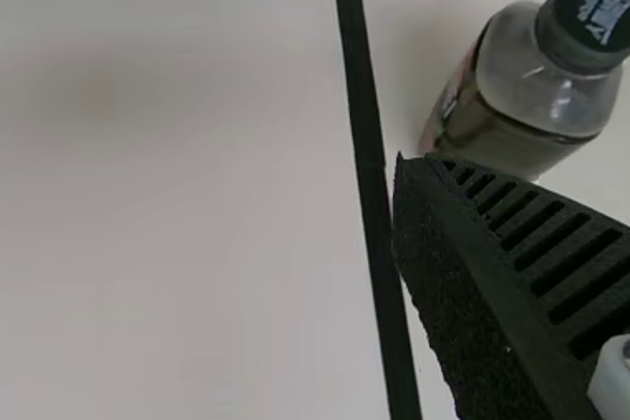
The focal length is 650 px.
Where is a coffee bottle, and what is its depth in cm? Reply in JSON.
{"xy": [506, 90], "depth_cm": 29.5}
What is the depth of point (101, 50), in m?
0.447
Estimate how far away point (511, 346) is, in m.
0.072
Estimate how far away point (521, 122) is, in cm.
29.8
